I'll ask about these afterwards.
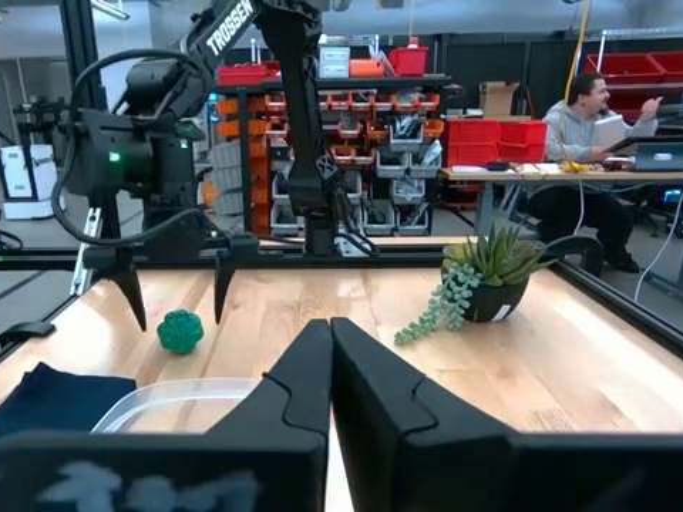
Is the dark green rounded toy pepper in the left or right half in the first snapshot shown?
left
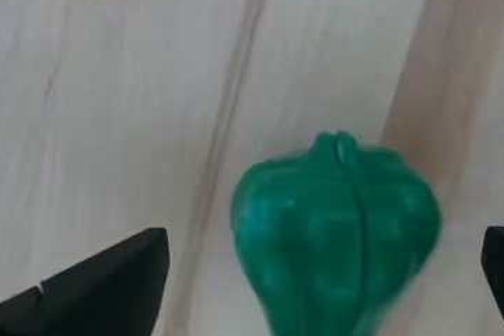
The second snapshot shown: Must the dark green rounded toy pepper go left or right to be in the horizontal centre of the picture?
left
